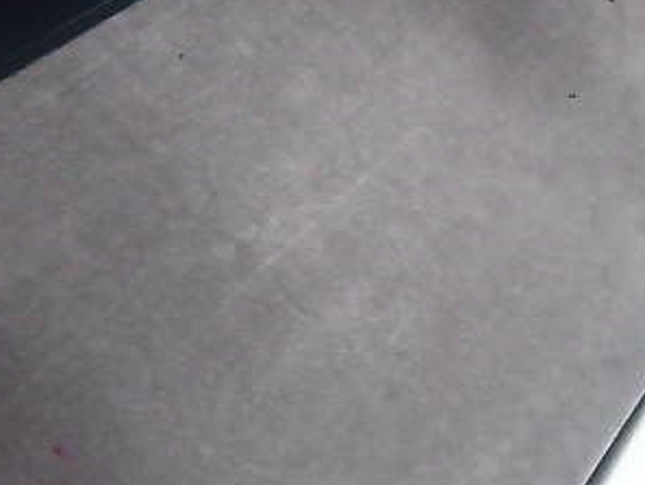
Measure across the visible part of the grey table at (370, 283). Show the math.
Real span ≈ 25.7 cm
Edge pixels: (32, 65), (609, 438)
Span in pixels = √((609 − 32)² + (438 − 65)²) = 687 px
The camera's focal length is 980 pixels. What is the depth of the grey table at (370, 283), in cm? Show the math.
Distance from the camera = focal length × real span ÷ span in pixels = 980 × 25.7 ÷ 687 = 36.7 cm
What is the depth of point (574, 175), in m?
0.443
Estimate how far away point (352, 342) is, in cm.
36.3
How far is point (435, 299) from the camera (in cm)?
38.6
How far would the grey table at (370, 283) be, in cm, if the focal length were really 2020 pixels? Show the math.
Distance from the camera = focal length × real span ÷ span in pixels = 2020 × 25.7 ÷ 687 = 75.6 cm
